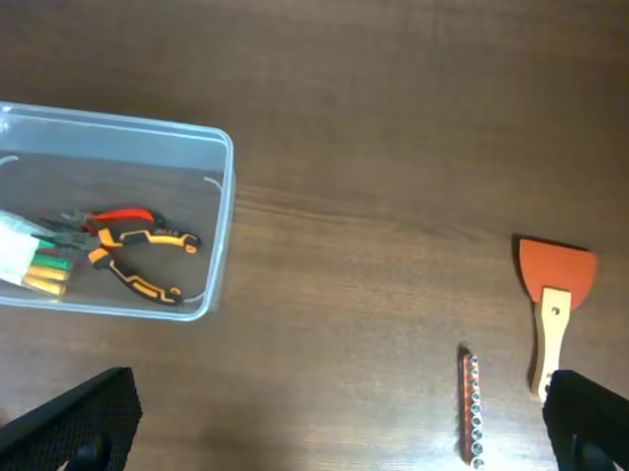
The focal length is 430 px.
Checking: how far is pixel <594, 412> from my camera right now? (Unit: mm) 75 mm
From where this photo was taken, how far away is pixel <526, 255>? (Unit: mm) 491 mm
In three-dimensional space, how far apart are pixel <594, 412> and pixel <526, 255>? (Unit: mm) 463 mm
Please tell me the depth of pixel <589, 258> as seen from the camera. (Unit: mm) 492 mm
Give me the depth of pixel <568, 305>. (Unit: mm) 476 mm
how far away is pixel <340, 399> from the camera in this shot
(Unit: mm) 465 mm
